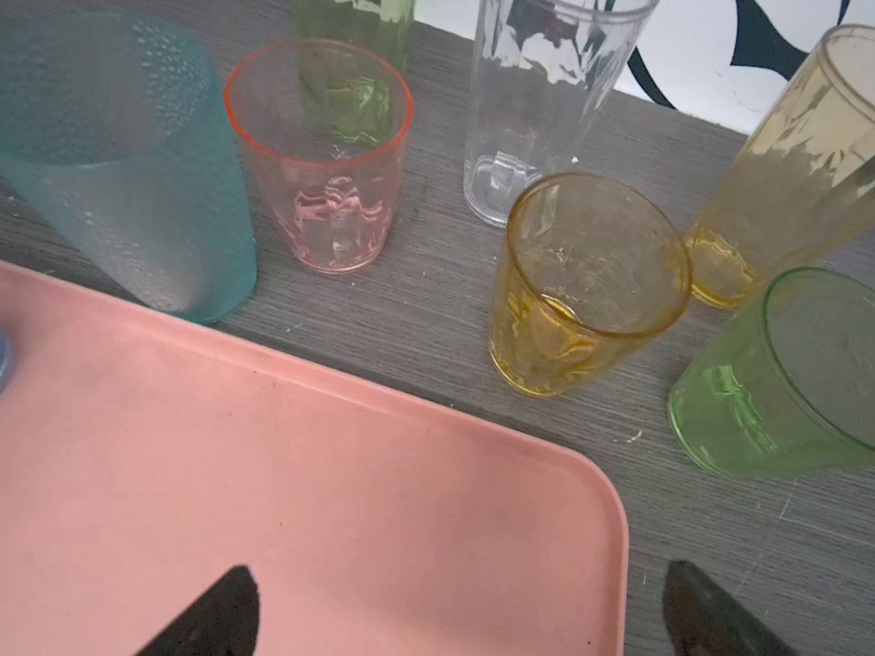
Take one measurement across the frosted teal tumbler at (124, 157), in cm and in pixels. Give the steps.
Actual size ≈ 8.1 cm
Opposite edges: (57, 229), (214, 64)
Size in the image = √((214 - 57)² + (229 - 64)²) = 228 px
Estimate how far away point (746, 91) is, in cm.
42.1
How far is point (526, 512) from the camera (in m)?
0.221
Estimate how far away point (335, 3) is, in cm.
24.0
